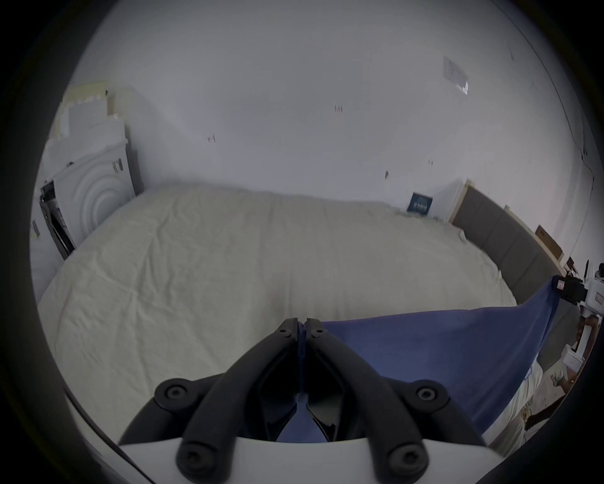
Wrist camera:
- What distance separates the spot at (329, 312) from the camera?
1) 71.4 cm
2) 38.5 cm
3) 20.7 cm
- 2
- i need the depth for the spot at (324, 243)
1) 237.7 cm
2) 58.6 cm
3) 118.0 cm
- 2
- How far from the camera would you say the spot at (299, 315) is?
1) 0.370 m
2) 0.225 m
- 1
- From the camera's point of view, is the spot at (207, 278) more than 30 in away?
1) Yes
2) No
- 2
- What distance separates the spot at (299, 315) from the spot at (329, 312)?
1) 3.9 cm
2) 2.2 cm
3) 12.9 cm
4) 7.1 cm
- 4
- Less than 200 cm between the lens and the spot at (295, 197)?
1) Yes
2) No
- 1
